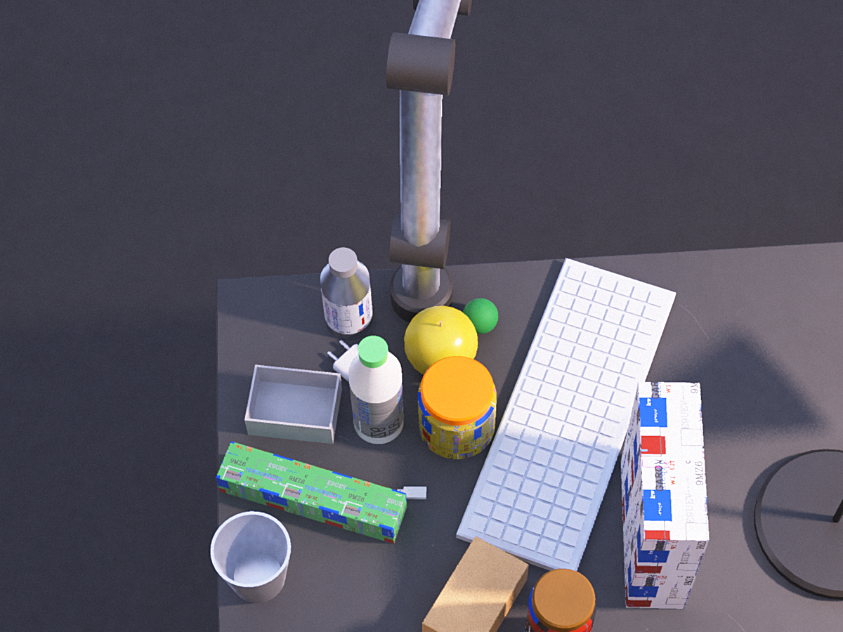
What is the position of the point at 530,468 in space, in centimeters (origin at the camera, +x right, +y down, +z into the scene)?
(11.5, 16.2, 184.5)

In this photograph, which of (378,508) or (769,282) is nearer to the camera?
(378,508)

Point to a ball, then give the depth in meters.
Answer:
[482, 314], 1.912 meters

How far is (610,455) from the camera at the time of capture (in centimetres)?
185.5

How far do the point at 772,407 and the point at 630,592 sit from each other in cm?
28.9

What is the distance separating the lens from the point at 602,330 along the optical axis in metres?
1.925

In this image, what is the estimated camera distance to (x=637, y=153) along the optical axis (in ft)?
9.671

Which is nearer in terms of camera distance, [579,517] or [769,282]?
[579,517]

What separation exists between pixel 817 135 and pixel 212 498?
1193 mm

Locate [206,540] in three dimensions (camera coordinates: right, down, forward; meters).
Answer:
(-0.323, 0.338, 2.619)

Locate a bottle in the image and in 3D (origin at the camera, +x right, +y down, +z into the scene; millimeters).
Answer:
(376, 392), at (-46, 78, 1775)

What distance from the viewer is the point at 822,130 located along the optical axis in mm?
2965

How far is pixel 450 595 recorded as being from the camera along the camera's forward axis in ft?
5.734

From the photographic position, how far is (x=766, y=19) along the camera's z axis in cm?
308.2

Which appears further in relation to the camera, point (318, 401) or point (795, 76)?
point (795, 76)

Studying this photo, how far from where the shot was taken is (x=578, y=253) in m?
2.854

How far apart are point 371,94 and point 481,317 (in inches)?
46.39

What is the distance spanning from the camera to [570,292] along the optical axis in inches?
76.71

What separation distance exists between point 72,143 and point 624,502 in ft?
4.887
